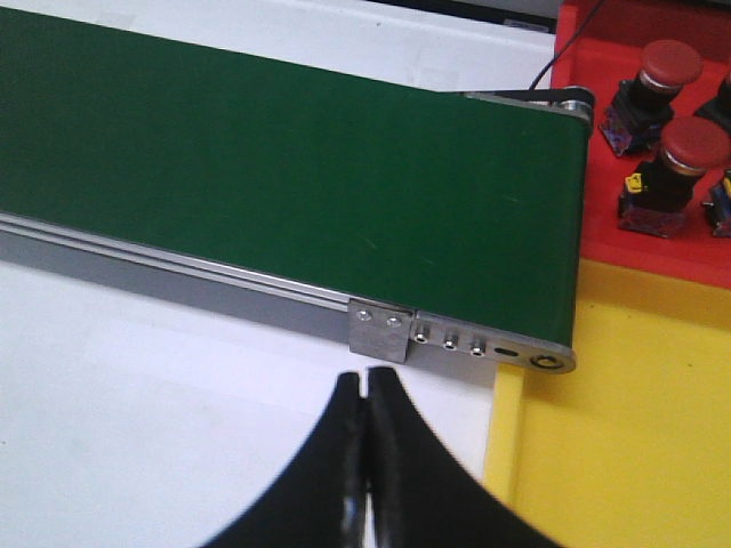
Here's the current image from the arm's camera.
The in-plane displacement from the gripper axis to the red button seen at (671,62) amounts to 19 cm right and 6 cm up.
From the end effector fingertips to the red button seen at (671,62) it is 35 cm.
